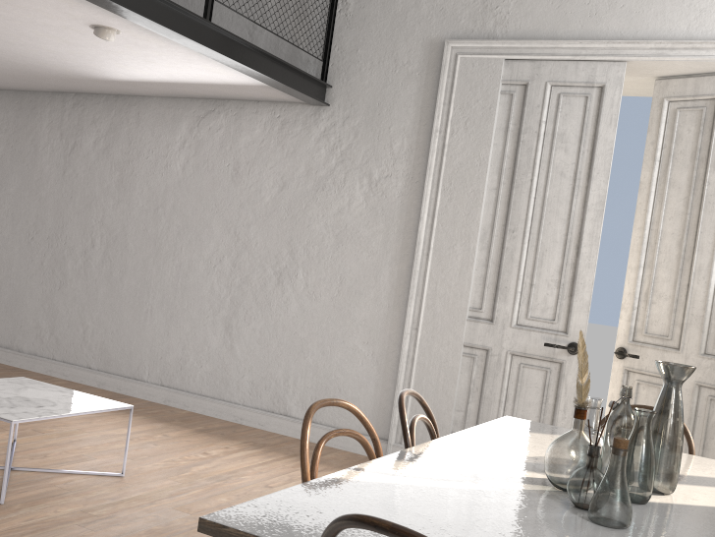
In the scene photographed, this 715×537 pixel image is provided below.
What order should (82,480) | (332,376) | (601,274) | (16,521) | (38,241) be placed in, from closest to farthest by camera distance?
(16,521), (82,480), (332,376), (38,241), (601,274)

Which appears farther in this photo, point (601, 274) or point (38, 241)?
point (601, 274)

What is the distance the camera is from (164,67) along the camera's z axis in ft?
19.2

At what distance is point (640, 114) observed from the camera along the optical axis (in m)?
43.9

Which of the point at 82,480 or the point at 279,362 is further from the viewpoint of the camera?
the point at 279,362

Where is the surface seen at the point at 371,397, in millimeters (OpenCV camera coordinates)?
(99, 914, 6155)

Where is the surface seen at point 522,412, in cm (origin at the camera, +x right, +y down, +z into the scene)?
(107, 94, 573)

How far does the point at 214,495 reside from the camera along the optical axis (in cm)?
460

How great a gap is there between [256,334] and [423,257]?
4.80ft

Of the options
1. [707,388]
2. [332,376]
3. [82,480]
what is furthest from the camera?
[332,376]

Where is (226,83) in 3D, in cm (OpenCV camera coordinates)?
(-93, -130, 613)

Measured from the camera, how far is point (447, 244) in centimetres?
598

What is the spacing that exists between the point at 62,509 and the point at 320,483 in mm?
2348

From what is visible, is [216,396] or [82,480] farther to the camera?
[216,396]

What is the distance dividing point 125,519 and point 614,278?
44182 millimetres

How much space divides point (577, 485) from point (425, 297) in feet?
12.5

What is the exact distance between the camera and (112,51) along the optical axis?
5.57 meters

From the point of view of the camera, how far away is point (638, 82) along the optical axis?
19.9 feet

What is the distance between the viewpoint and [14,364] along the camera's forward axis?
764 centimetres

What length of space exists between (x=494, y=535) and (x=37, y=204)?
6658 millimetres

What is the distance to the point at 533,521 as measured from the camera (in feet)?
6.77

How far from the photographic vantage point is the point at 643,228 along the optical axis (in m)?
5.81

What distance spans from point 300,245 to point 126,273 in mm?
1667
